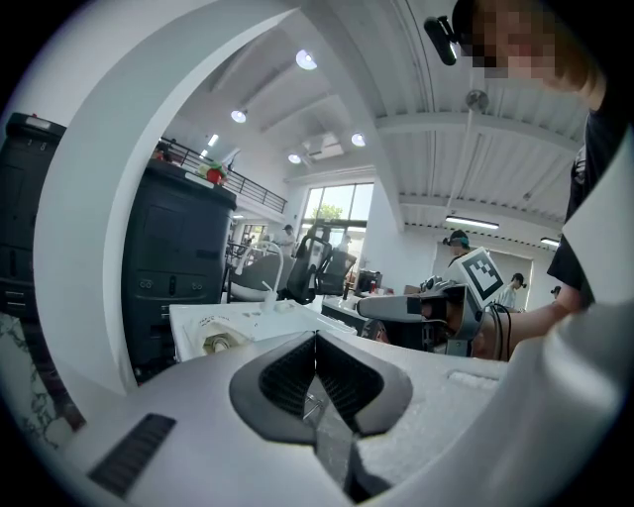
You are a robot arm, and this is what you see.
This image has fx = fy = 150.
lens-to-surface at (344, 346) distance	0.3 feet
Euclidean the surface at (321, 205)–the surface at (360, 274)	12.1 feet
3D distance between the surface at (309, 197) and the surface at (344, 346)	24.5 feet
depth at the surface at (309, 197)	22.9 feet
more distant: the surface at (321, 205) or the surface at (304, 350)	the surface at (321, 205)
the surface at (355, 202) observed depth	18.4 feet
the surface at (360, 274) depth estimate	14.7 feet
